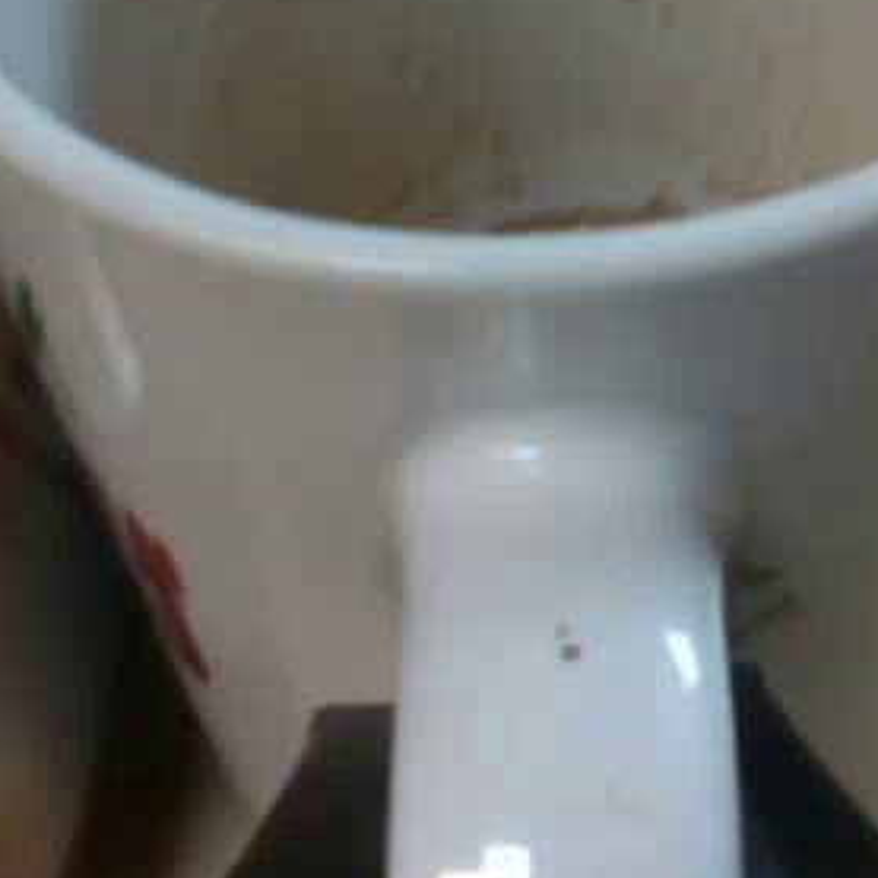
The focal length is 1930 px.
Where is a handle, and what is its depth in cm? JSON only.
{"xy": [553, 676], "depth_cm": 9.3}
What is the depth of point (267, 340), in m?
0.102
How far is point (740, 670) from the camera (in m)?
0.104
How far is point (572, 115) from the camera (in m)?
0.181
